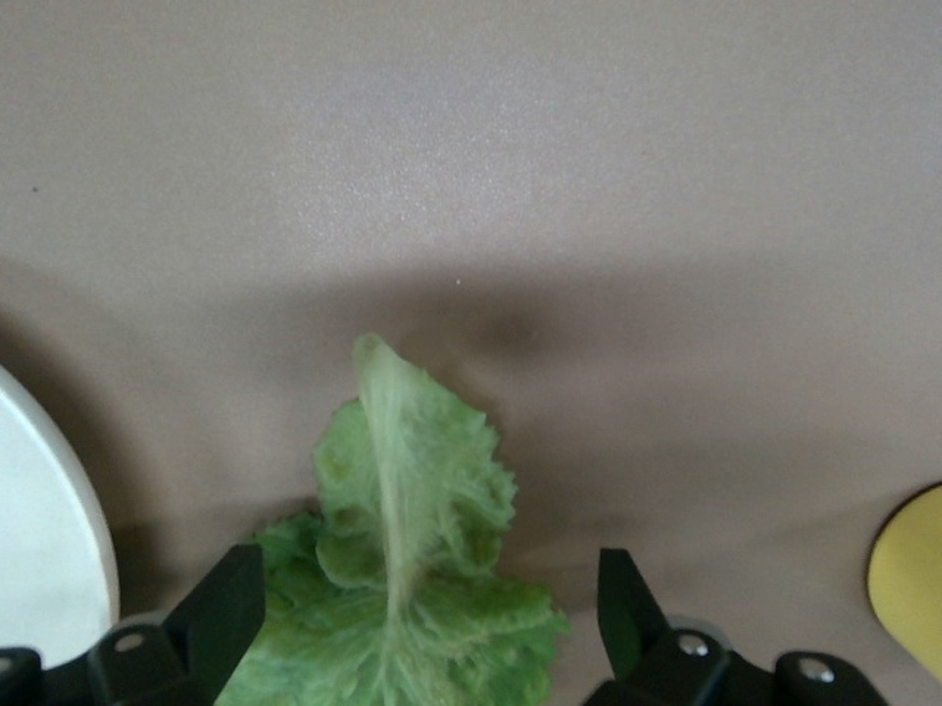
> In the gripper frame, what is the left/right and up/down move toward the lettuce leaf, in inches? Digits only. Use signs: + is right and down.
[-0.5, +0.8]
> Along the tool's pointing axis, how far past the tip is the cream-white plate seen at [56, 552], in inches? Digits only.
0.6
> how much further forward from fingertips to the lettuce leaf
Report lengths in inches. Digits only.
0.3
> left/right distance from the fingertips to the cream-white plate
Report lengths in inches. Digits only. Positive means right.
-4.8
